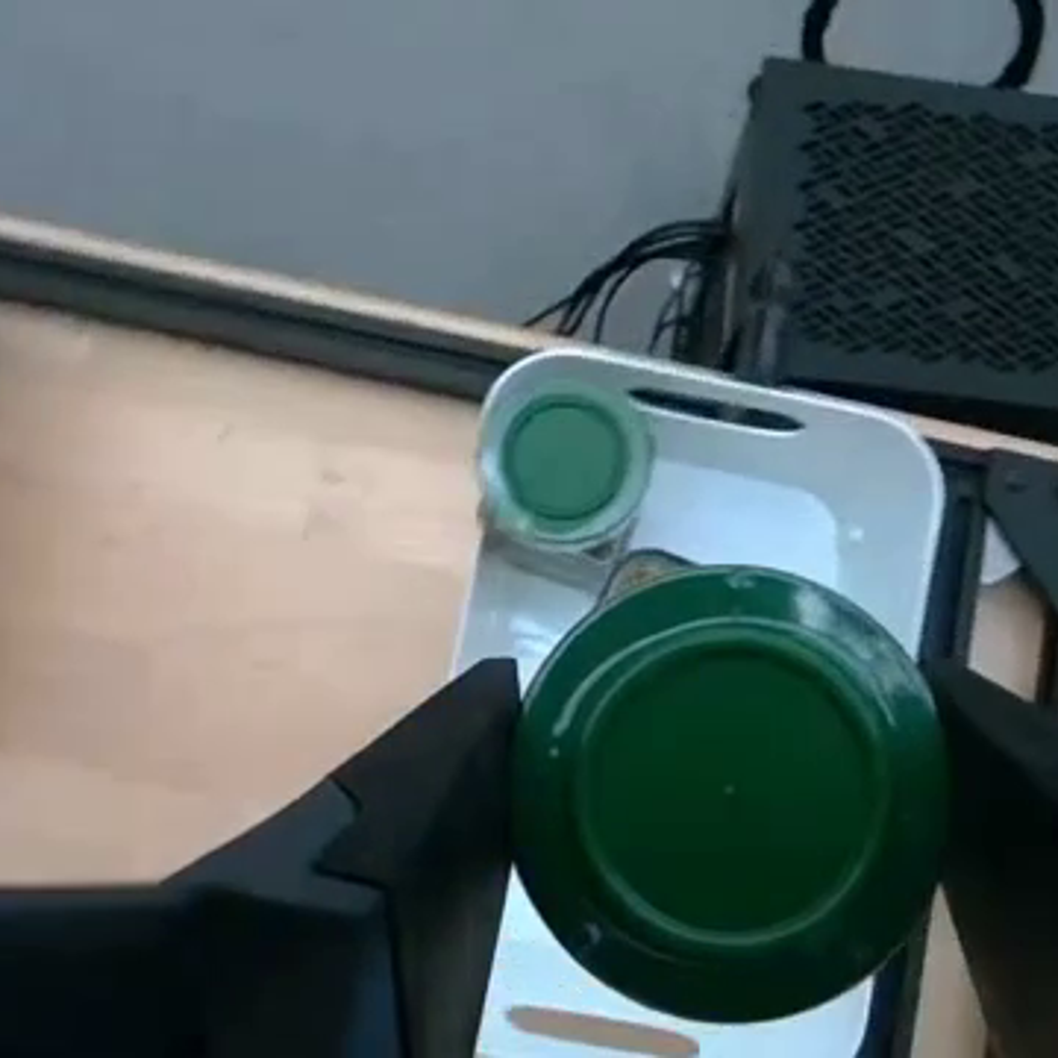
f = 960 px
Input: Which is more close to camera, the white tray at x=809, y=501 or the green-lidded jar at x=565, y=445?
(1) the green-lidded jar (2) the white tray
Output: 1
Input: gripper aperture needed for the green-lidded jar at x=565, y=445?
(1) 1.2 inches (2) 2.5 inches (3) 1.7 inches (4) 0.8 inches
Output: 3
